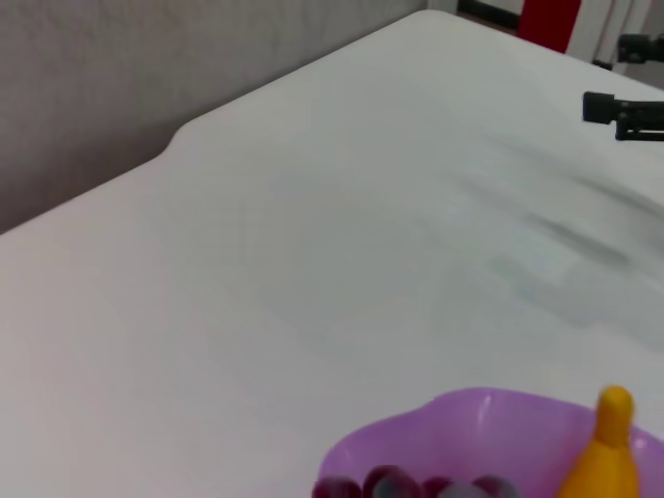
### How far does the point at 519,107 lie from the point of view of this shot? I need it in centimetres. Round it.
~57 centimetres

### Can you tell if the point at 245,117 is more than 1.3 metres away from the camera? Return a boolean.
false

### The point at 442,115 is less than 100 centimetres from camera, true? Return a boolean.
true

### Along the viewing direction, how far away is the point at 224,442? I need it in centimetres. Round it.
~32 centimetres

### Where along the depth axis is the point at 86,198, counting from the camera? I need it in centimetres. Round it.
~45 centimetres

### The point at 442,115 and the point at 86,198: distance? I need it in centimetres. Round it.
~30 centimetres

